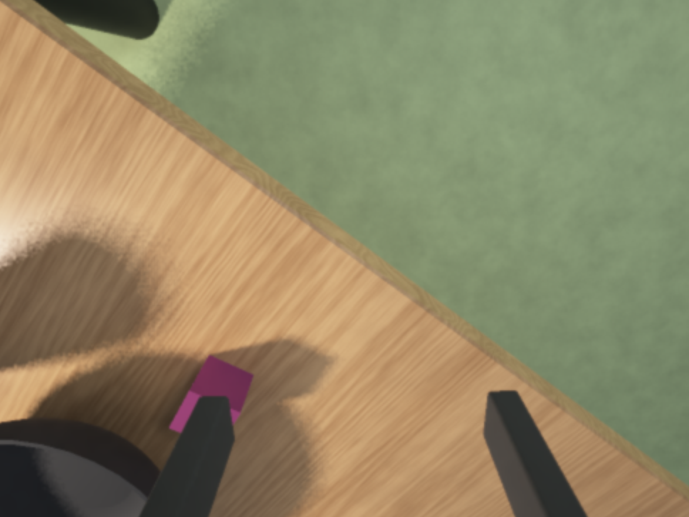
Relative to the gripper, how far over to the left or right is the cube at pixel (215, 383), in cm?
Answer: For the cube at pixel (215, 383): 8.5 centimetres left.
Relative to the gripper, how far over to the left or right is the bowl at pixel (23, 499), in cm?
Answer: For the bowl at pixel (23, 499): 24.6 centimetres left.
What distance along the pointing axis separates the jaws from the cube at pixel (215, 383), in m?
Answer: About 0.102 metres, forward only.
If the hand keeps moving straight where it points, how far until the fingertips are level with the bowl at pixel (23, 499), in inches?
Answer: Approximately 4.6 inches.
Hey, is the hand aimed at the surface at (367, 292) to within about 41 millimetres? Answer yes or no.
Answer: Yes
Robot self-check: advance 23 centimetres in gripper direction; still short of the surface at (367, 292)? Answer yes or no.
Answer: No
